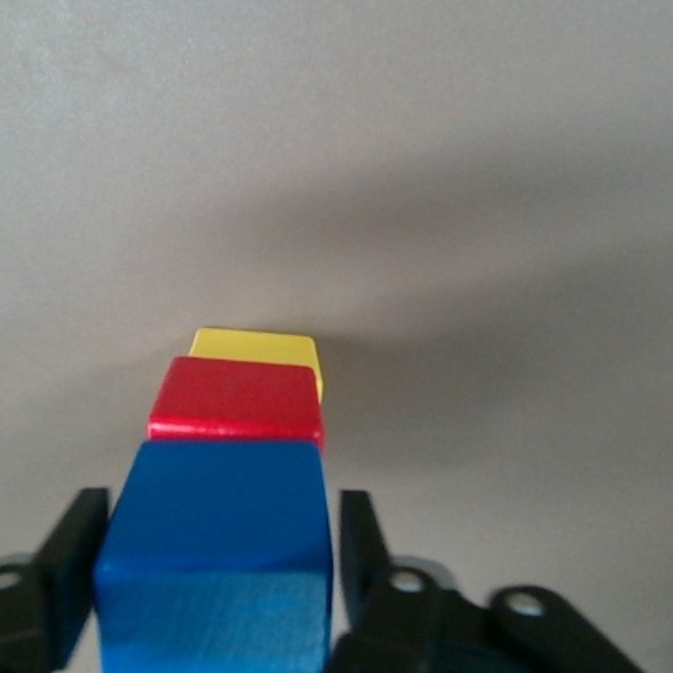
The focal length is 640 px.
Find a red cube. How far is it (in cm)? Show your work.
Pixel: (237, 404)
Edge pixels: (158, 397), (318, 403)
Apparent size = sqrt((318 - 158)**2 + (403 - 397)**2) = 160 px
Actual size ~ 4.7 cm
Distance = focal length * actual size / apparent size = 640 * 4.7 / 160 = 18.8 cm
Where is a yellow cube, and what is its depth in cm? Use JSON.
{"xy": [255, 345], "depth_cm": 24.1}
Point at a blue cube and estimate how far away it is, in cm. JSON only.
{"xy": [220, 555], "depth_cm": 12.6}
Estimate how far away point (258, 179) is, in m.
0.25
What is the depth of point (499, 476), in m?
0.29
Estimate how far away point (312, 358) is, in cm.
23.8
